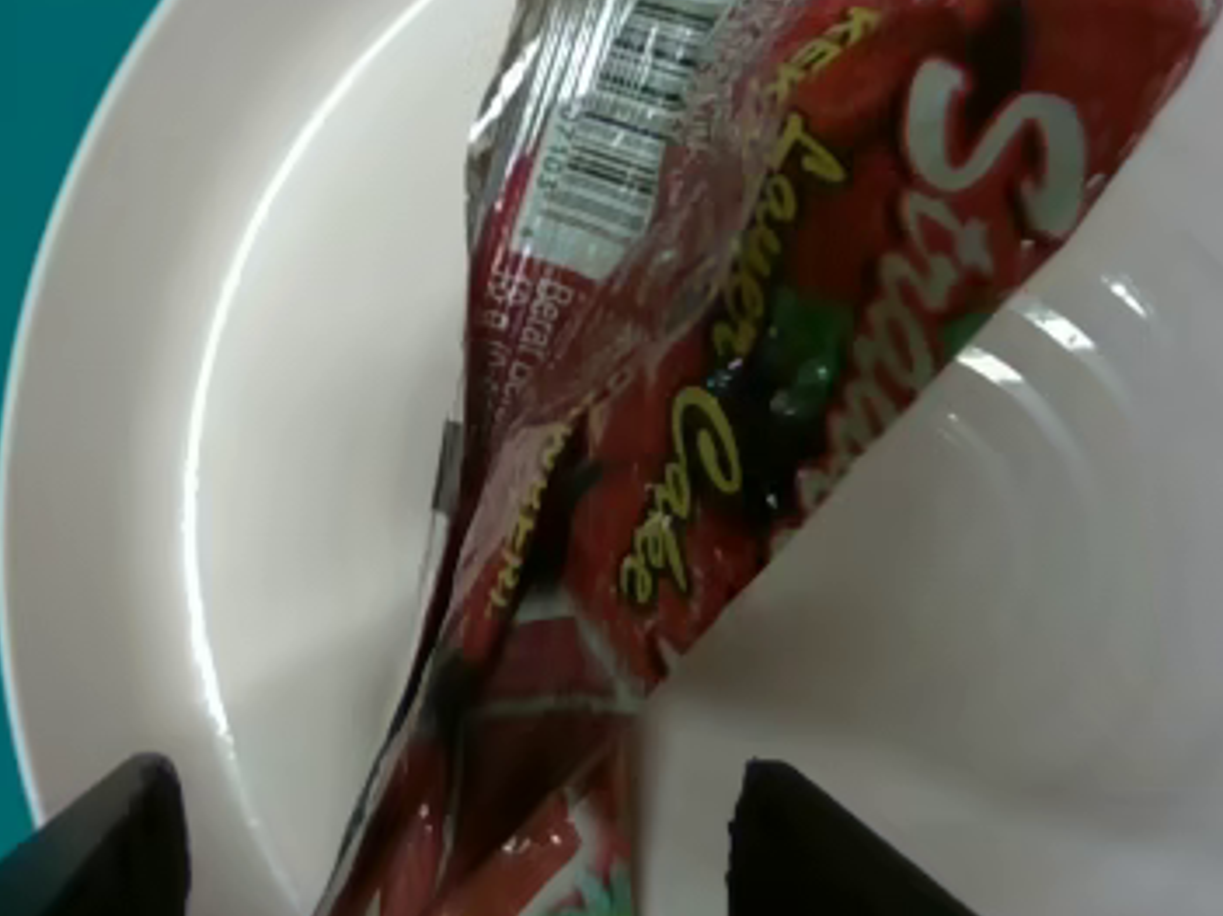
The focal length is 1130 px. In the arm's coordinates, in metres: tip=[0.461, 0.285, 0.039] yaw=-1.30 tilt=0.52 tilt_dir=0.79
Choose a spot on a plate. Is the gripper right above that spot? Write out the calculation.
Plate: at (1155, 635)
Going straight down, the gripper lands at: (486, 778)
Error right in the image ≈ 0.063 m
Error up in the image ≈ 0.013 m
Image right, in the arm's axes = (cos(yaw), sin(yaw)) = (cos(-1.30), sin(-1.30)) = (0.267, -0.964)
Image up, in the arm's axes = (-sin(yaw), cos(yaw)) = (0.964, 0.267)
Move = error right * image right + error up * image up = 0.063 * (0.267, -0.964) + 0.013 * (0.964, 0.267) = (0.029, -0.057) m
Goal = tip + move = (0.461, 0.285) + (0.029, -0.057) = (0.490, 0.228) m
Distance to move = sqrt(0.029^2 + (-0.057)^2) = 0.064 m
Lined up (within 0.02 m)? 0.064 >= 0.02, so no
